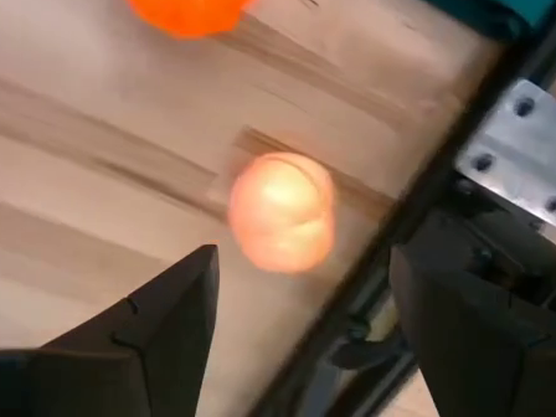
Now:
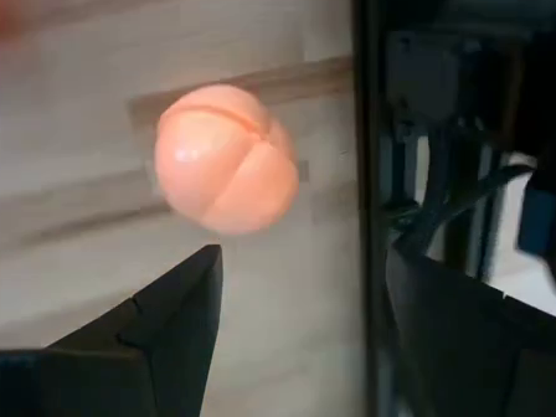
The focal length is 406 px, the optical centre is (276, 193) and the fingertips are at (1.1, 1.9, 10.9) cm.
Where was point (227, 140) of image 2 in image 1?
[304, 203]
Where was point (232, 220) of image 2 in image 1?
[268, 256]
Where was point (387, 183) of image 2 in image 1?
[361, 301]
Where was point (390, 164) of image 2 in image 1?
[372, 288]
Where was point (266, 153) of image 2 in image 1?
[322, 228]
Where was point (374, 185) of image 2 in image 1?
[350, 296]
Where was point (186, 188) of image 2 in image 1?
[254, 215]
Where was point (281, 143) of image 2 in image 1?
[330, 227]
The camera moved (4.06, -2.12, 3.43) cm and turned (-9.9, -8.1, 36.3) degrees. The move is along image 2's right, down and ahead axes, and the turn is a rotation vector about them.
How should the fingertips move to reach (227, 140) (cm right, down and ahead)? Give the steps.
Same point in image 1: (304, 203)
Lens distortion: small
With the camera's turn undone = (304, 203) rotated by (9.9, 8.1, -36.3) degrees = (338, 99)
Parallax in x = 338 − 227 = 111 px
Pixels from centre = 338 − 276 = 62 px
Depth = (focal length × move right − pixels from centre × move ahead) / parallax = (406 × 4.06 − 62 × 3.43) / 111 = (1648.36 − 212.66) / 111 = 1435.7 / 111 = 12.9 cm
Right of the camera = (x − centre x) × depth / focal length = (227 − 276) × 12.9 / 406 = -1.6 cm
Down from the camera = (y − centre y) × depth / focal length = (140 − 193) × 12.9 / 406 = -1.7 cm
From the fingertips = (right, down, depth) − fingertips = (-1.6, -1.7, 12.9) − (1.1, 1.9, 10.9) = (-2.7, -3.6, 2.0) cm
Would closing now pinch that exact spot? no
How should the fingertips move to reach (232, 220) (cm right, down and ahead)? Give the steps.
Same point in image 1: (268, 256)
Lens distortion: small
With the camera's turn undone = (268, 256) rotated by (9.9, 8.1, -36.3) degrees = (339, 165)
Parallax in x = 339 − 232 = 107 px
Pixels from centre = 339 − 276 = 63 px
Depth = (focal length × move right − pixels from centre × move ahead) / parallax = (406 × 4.06 − 63 × 3.43) / 107 = (1648.36 − 216.09) / 107 = 1432.27 / 107 = 13.4 cm
Right of the camera = (x − centre x) × depth / focal length = (232 − 276) × 13.4 / 406 = -1.5 cm
Down from the camera = (y − centre y) × depth / focal length = (220 − 193) × 13.4 / 406 = 0.9 cm
From the fingertips = (right, down, depth) − fingertips = (-1.5, 0.9, 13.4) − (1.1, 1.9, 10.9) = (-2.6, -1.0, 2.5) cm
Would closing now pinch that exact spot? no
